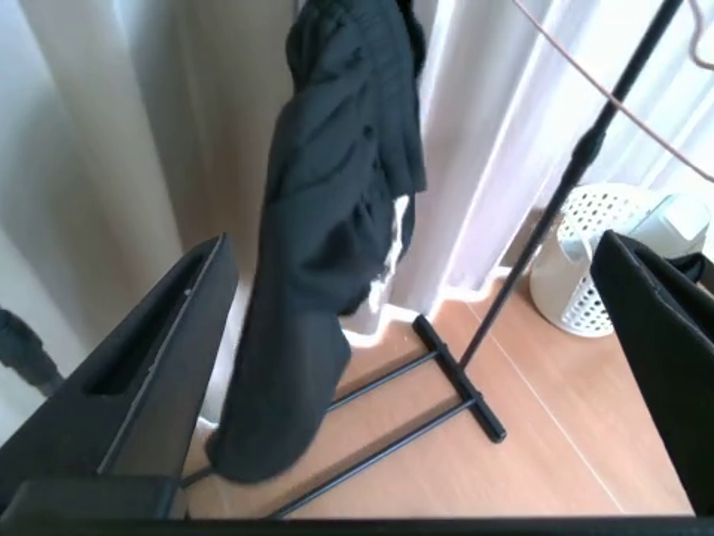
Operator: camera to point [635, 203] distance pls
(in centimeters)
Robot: Somewhere near 140.1 cm.
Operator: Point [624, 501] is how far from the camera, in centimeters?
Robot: It's about 115.3 cm away.
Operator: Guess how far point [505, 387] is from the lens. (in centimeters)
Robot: That's 131.4 cm.
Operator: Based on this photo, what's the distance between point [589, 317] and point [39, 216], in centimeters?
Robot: approx 127.2 cm
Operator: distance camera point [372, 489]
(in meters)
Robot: Estimated at 1.131 m.
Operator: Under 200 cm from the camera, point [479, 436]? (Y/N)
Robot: Y
